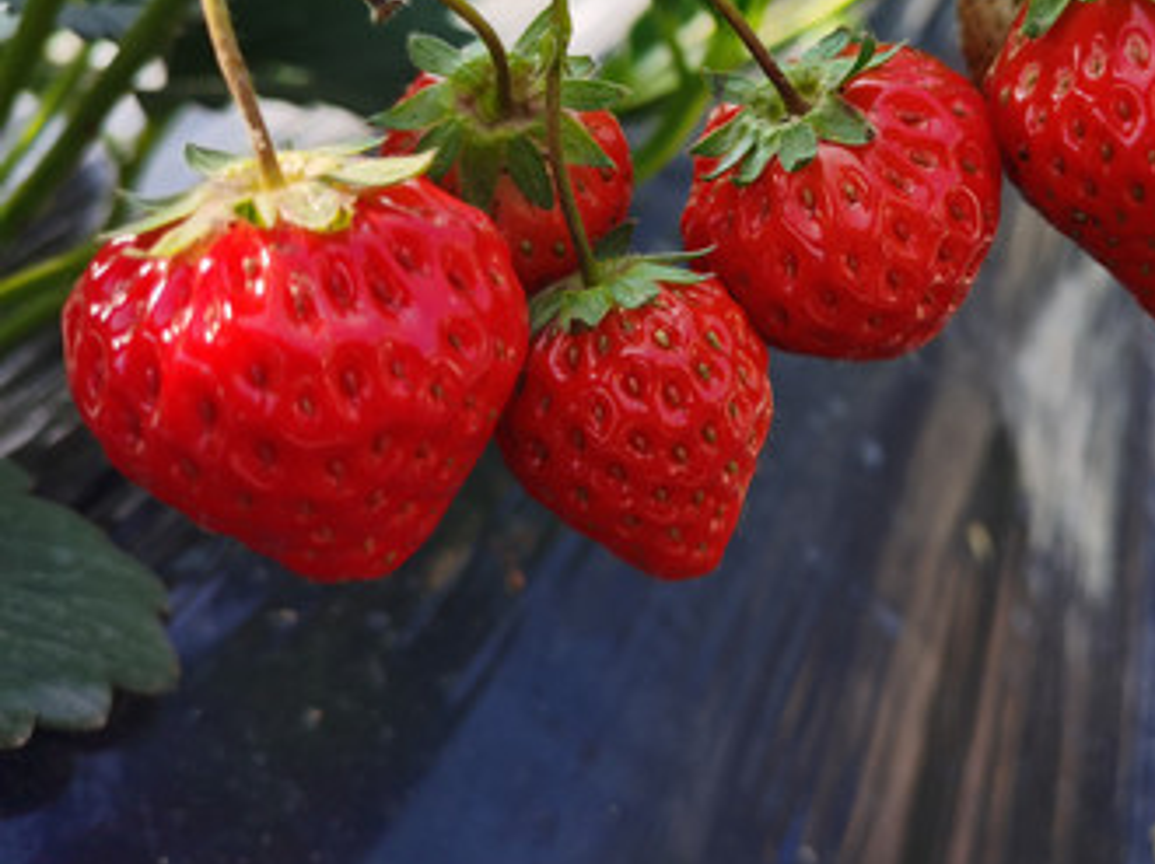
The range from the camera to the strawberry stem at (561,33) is 0.222 m.
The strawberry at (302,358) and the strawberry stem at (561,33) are 0.035 m apart.
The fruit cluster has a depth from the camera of 0.237 m.
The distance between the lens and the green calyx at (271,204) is 0.218 m.
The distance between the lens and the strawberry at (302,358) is 0.215 m.
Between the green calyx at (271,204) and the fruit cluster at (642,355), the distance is 0.038 m.
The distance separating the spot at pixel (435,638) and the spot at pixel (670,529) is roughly 0.080 m.
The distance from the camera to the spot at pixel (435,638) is 0.320 m.
